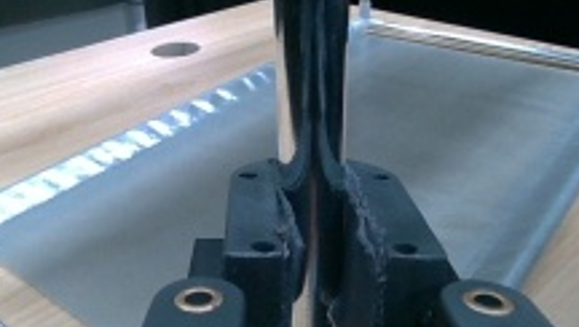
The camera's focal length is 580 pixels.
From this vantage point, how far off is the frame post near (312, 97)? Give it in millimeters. I'd estimate 93 mm.
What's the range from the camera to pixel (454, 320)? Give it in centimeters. Looks like 7.0 cm.
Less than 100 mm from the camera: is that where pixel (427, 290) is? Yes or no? yes
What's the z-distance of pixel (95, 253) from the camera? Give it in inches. Looks like 11.6 in.
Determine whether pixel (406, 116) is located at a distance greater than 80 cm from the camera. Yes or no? no
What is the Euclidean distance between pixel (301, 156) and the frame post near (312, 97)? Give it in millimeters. My estimate is 10 mm.
